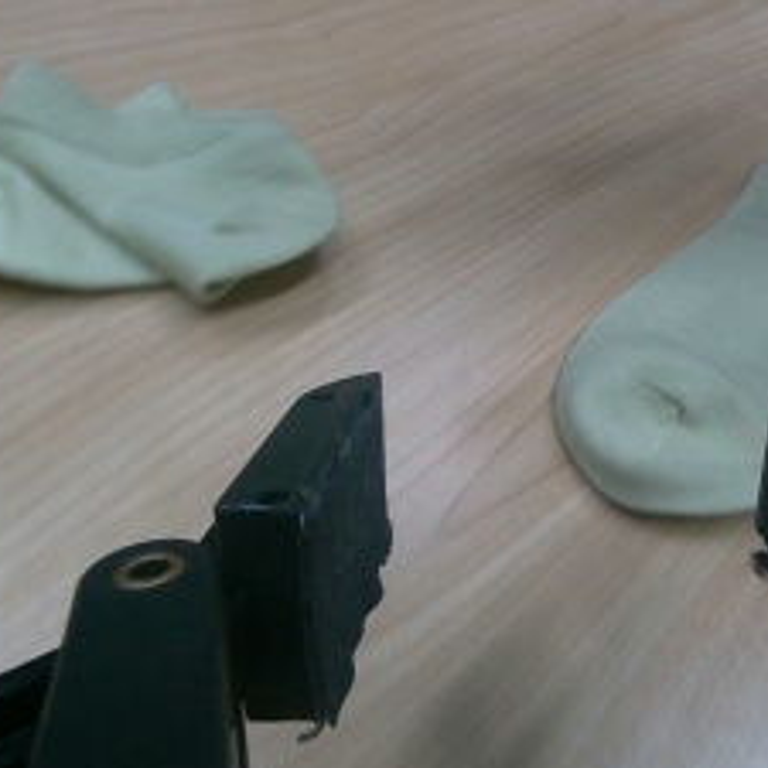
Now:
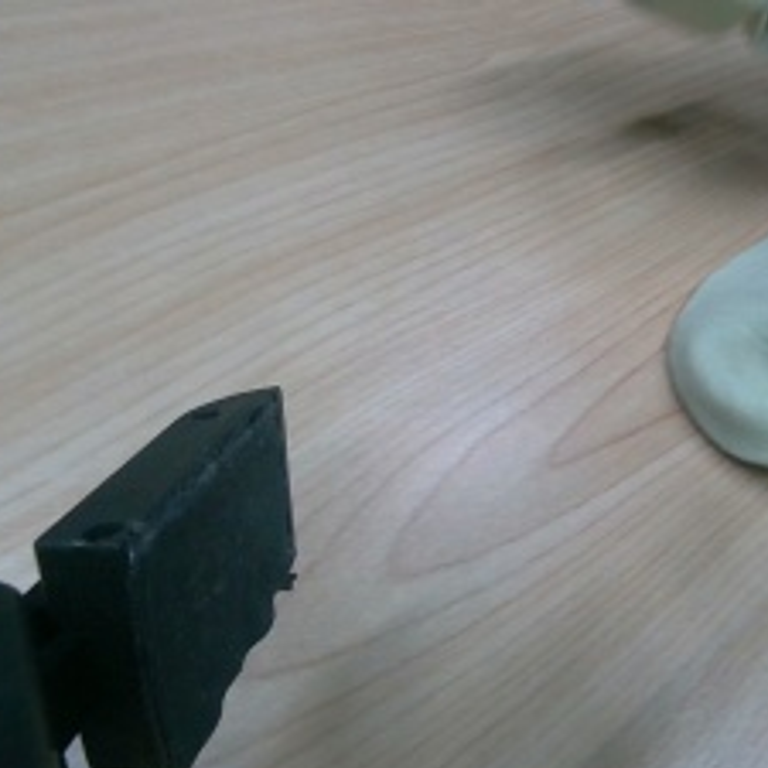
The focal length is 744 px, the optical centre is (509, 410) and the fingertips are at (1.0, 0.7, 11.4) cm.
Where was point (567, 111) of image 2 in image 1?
[449, 158]
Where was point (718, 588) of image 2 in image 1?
[610, 641]
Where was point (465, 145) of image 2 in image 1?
[348, 205]
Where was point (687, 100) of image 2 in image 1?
[570, 136]
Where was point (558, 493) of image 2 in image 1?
[454, 560]
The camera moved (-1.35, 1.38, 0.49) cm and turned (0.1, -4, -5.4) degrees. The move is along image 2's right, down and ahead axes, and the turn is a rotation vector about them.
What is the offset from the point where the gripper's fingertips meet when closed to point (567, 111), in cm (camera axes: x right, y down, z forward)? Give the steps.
In image 1: (449, 158)
Lens distortion: small
With the camera's turn undone = (449, 158) rotated by (-0.1, 4, 5.4) degrees = (525, 158)
Shift in y = 158 - 111 = 47 px
Pixels from centre = 158 - 410 = -252 px
Depth = (focal length × move down - pixels from centre × move ahead) / shift = (744 × 1.38 - (-252) × 0.49) / 47 = (1026.72 - (-123.48)) / 47 = 1150.2 / 47 = 24.5 cm
Right of the camera = (x - centre x) × depth / focal length = (567 - 509) × 24.5 / 744 = 1.9 cm
Down from the camera = (y - centre y) × depth / focal length = (111 - 410) × 24.5 / 744 = -9.8 cm
Offset = (right, down, depth) - fingertips = (1.9, -9.8, 24.5) - (1.0, 0.7, 11.4) = (0.9, -10.5, 13.1) cm
Is that point where the fingertips would close? no
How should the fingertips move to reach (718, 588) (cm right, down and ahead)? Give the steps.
In image 1: (610, 641)
Lens distortion: small
With the camera's turn undone = (610, 641) rotated by (-0.1, 4, 5.4) degrees = (641, 656)
Shift in x = 641 - 718 = -77 px
Pixels from centre = 641 - 509 = 132 px
Depth = (focal length × move right - pixels from centre × move ahead) / shift = (744 × (-1.35) - 132 × 0.49) / (-77) = (-1004.4 - 64.68) / (-77) = -1069.08 / (-77) = 13.9 cm
Right of the camera = (x - centre x) × depth / focal length = (718 - 509) × 13.9 / 744 = 3.9 cm
Down from the camera = (y - centre y) × depth / focal length = (588 - 410) × 13.9 / 744 = 3.3 cm
Offset = (right, down, depth) - fingertips = (3.9, 3.3, 13.9) - (1.0, 0.7, 11.4) = (2.9, 2.6, 2.5) cm
Is that point where the fingertips would close? no
